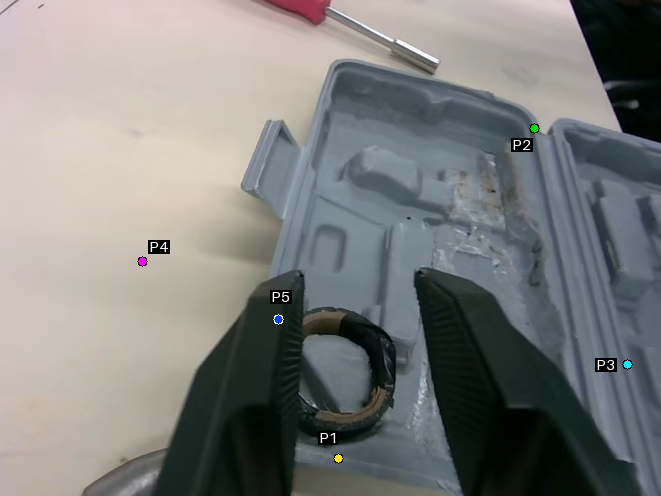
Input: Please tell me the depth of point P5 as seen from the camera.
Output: 0.073 m
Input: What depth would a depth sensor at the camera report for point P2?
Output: 0.221 m
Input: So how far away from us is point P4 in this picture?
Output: 0.161 m
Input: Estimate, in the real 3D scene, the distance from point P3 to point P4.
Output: 0.189 m
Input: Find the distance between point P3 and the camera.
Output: 0.147 m
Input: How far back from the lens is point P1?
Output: 0.120 m
